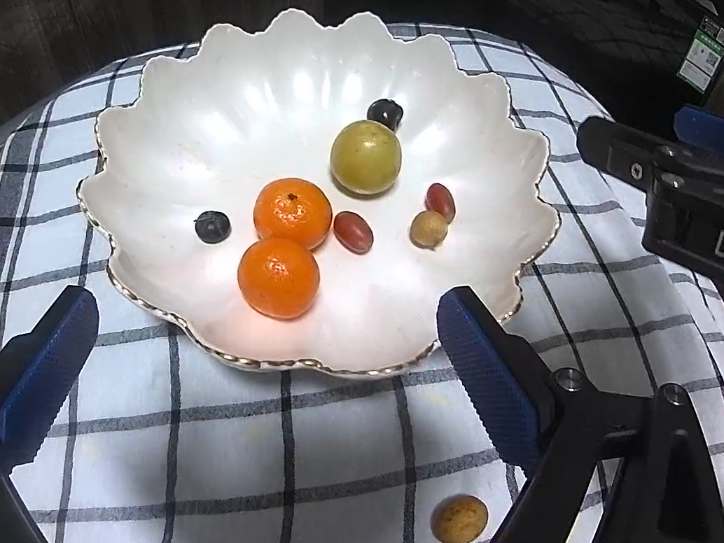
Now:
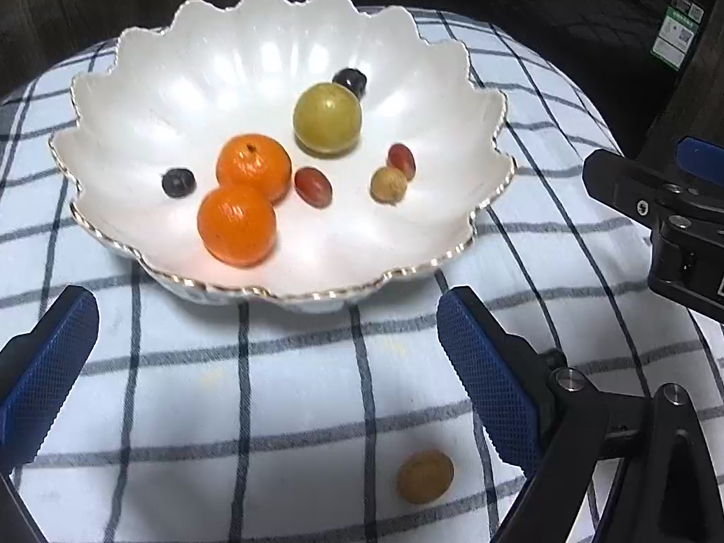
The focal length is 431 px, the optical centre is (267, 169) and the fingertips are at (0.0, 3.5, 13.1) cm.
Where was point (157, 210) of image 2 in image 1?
[192, 261]
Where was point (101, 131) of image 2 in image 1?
[130, 173]
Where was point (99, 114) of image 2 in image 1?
[126, 155]
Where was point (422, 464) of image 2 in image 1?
[459, 510]
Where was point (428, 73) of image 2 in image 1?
[467, 107]
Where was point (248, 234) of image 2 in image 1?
[294, 293]
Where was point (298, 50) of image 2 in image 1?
[331, 79]
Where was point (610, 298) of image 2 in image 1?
[636, 337]
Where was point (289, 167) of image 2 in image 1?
[329, 212]
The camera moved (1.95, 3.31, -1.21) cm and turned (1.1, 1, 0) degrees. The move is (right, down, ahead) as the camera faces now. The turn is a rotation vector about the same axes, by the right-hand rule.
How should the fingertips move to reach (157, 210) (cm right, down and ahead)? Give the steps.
Same point in image 1: (192, 261)
Lens distortion: small
Without the rotation = (192, 261) rotated by (-1.1, -1, 0) degrees = (184, 270)
Shift in y = 270 − 210 = 60 px
Pixels from centre = 270 − 169 = 101 px
Depth = (focal length × move down − pixels from centre × move ahead) ÷ shift = (431 × 3.31 − 101 × (-1.21)) ÷ 60 = (1426.61 − (-122.21)) ÷ 60 = 1548.82 ÷ 60 = 25.8 cm
Right of the camera ≈ -6.8 cm
Down from the camera ≈ 2.5 cm
Offset = (right, down, depth) − fingertips = (-6.8, 2.5, 25.8) − (0.0, 3.5, 13.1) = (-6.8, -1.0, 12.7) cm
Is that point where the fingertips would close? no
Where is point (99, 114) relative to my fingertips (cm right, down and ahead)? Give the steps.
Same point in image 1: (126, 155)
Lens distortion: small
Without the rotation = (126, 155) rotated by (-1.1, -1, 0) degrees = (118, 163)
Shift in y = 163 − 114 = 49 px
Pixels from centre = 163 − 169 = -6 px
Depth = (focal length × move down − pixels from centre × move ahead) ÷ shift = (431 × 3.31 − (-6) × (-1.21)) ÷ 49 = (1426.61 − 7.26) ÷ 49 = 1419.35 ÷ 49 = 29.0 cm
Right of the camera ≈ -12.0 cm
Down from the camera ≈ -4.0 cm
Offset = (right, down, depth) − fingertips = (-12.0, -4.0, 29.0) − (0.0, 3.5, 13.1) = (-12.0, -7.5, 15.9) cm
Is that point where the fingertips would close? no
